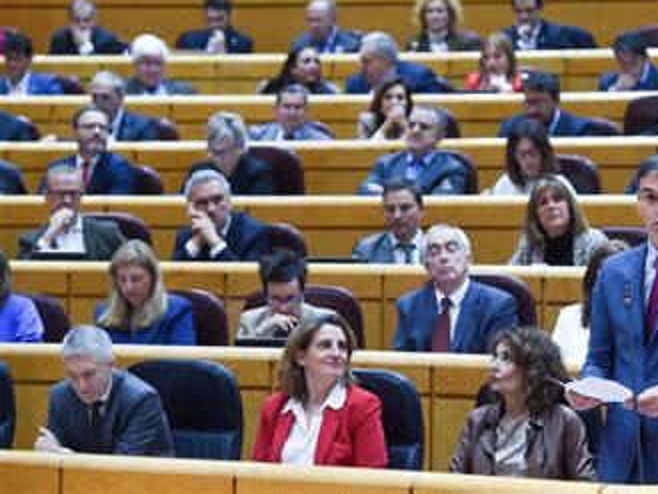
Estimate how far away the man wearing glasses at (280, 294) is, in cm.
1253.9
